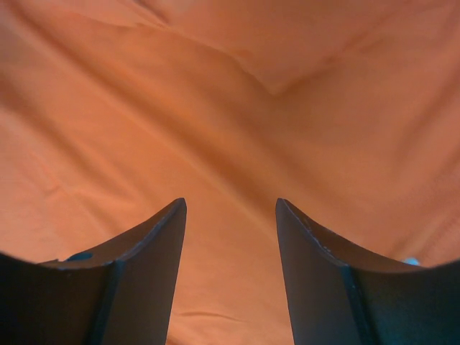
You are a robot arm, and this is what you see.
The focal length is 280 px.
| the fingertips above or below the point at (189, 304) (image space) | above |
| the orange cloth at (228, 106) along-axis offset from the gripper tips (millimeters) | 92 |
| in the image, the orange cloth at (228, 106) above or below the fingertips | above |
